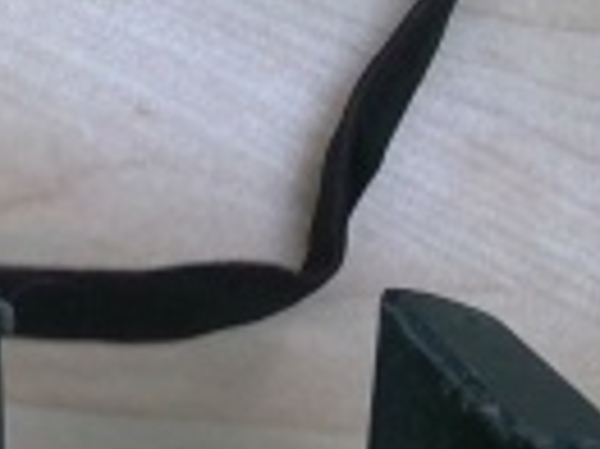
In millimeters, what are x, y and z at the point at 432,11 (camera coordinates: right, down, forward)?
(17, -29, 147)

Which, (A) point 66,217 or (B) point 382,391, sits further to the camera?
(A) point 66,217

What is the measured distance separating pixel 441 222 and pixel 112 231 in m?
0.047

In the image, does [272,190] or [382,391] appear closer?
[382,391]

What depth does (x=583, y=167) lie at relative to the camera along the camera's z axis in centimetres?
15.2

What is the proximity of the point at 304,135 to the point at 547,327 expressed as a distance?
44 millimetres

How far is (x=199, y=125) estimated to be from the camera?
14.3 cm

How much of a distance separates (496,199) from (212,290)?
43 mm

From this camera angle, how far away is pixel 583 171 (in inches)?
5.98

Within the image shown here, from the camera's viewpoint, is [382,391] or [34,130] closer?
[382,391]

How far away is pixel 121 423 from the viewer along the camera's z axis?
139 mm

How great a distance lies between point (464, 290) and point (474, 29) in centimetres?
3.7

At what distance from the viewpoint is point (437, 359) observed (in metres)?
0.091

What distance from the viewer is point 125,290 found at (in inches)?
5.33

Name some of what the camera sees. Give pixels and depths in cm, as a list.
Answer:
- strap (153,304): 13.6 cm

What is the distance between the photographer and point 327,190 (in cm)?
14.1

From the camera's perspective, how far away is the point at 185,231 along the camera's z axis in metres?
0.142

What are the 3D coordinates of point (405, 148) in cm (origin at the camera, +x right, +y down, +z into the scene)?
(1.4, -1.0, 14.8)
